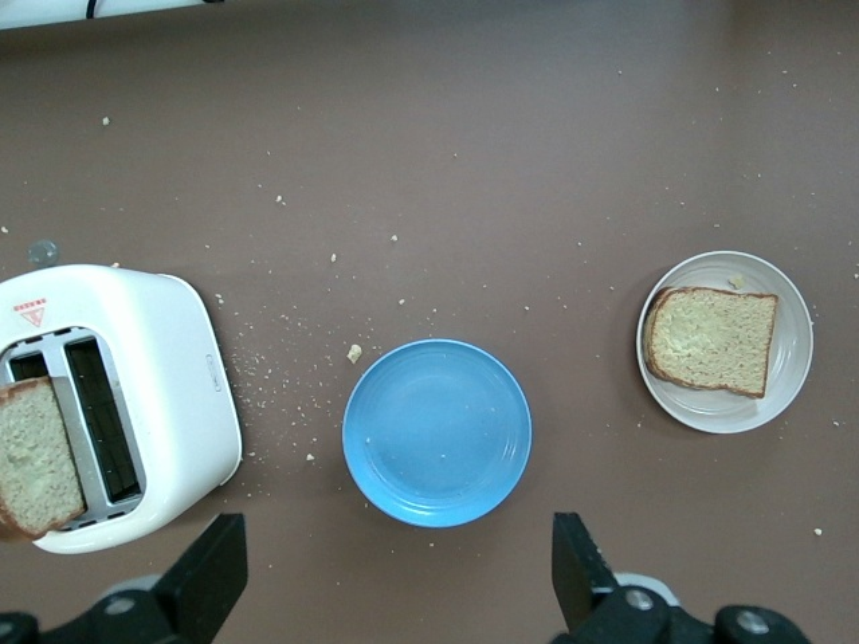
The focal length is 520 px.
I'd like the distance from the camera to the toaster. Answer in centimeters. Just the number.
39.4
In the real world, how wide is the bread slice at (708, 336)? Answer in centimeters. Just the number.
13.9
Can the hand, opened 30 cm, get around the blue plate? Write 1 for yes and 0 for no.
1
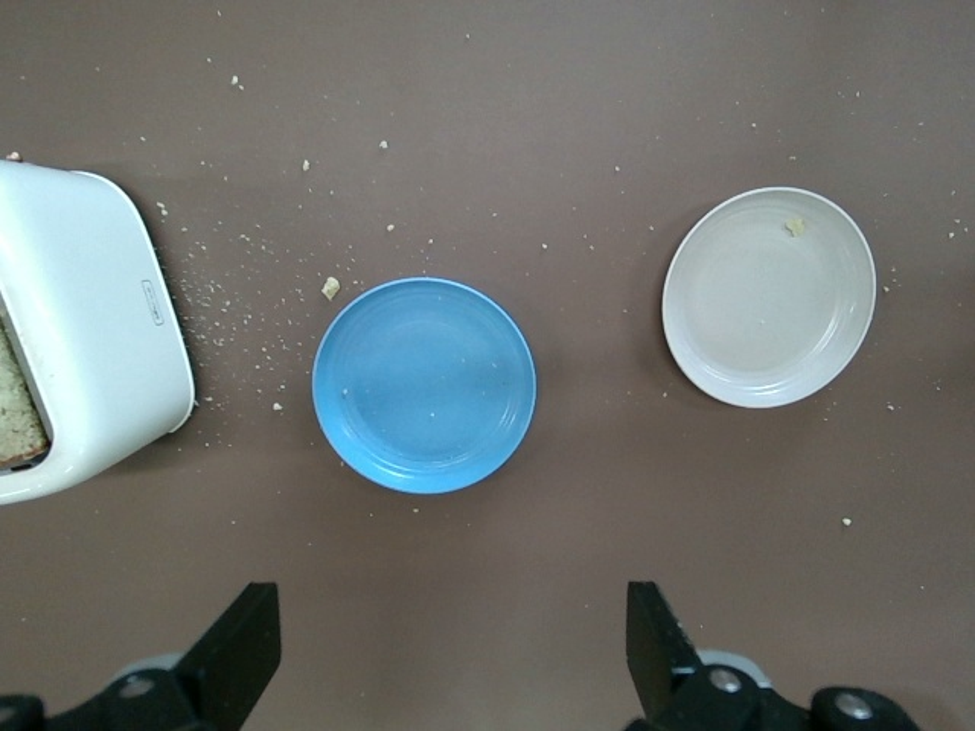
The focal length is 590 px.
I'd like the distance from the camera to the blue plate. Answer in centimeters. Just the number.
54.1
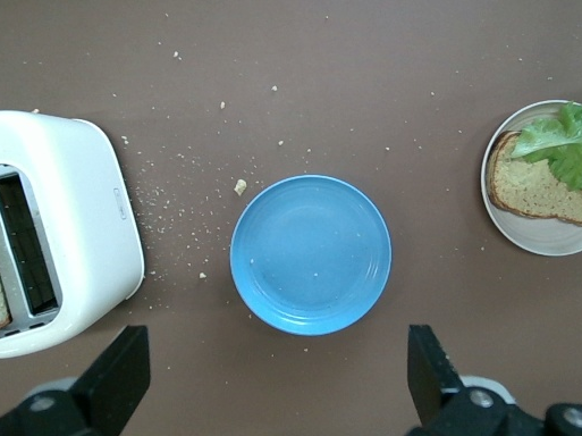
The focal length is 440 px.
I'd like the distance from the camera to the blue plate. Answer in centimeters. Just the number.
55.7
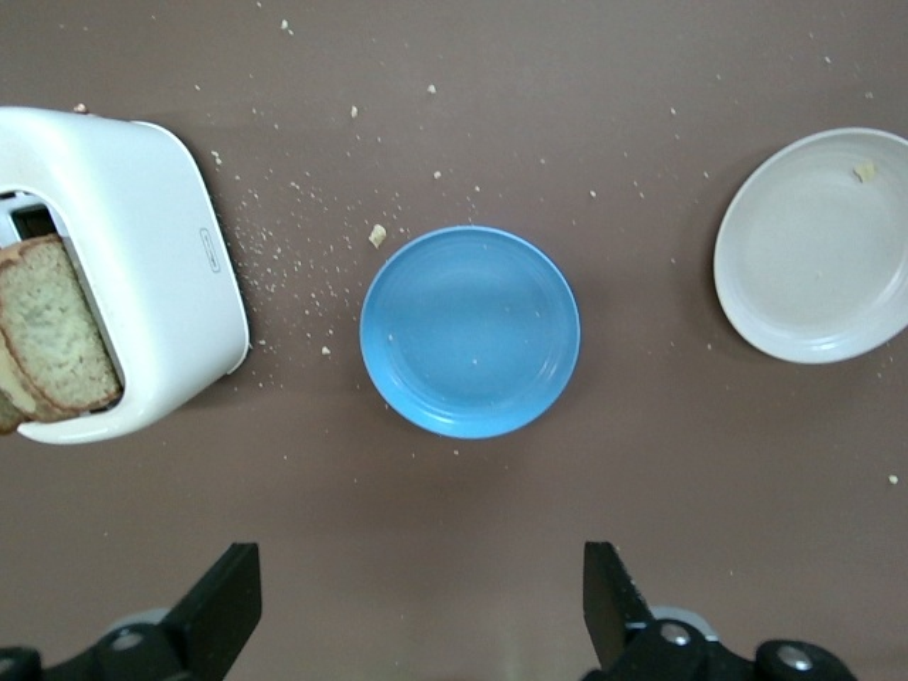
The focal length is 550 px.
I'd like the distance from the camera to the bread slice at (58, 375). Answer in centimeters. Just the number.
33.9
